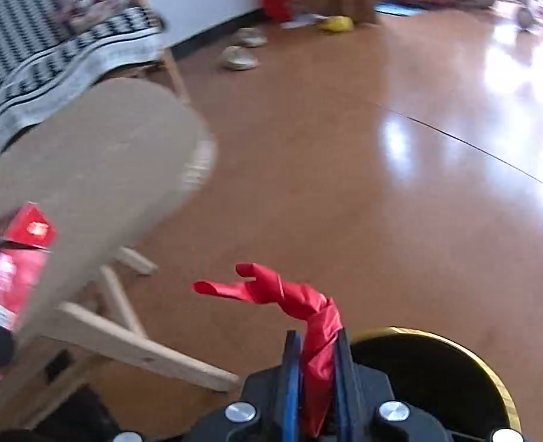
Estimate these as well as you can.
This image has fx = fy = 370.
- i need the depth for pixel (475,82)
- About 44.5 inches
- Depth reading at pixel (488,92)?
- About 42.0 inches
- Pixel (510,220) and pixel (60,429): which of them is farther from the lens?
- Pixel (510,220)
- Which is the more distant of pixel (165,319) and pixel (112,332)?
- Pixel (165,319)
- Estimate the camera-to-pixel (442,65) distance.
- About 49.6 inches
